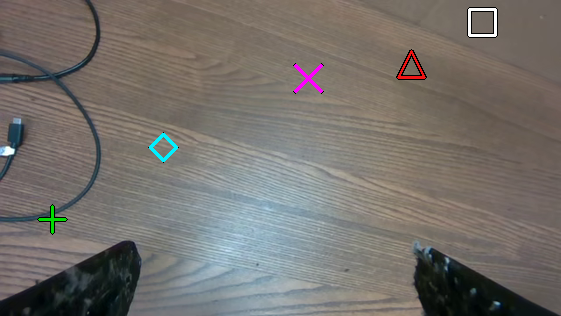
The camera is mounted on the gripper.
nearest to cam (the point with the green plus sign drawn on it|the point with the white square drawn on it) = point with the green plus sign drawn on it
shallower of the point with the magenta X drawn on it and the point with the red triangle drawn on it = point with the magenta X drawn on it
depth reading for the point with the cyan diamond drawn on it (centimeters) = 37
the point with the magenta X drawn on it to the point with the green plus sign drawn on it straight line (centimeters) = 39
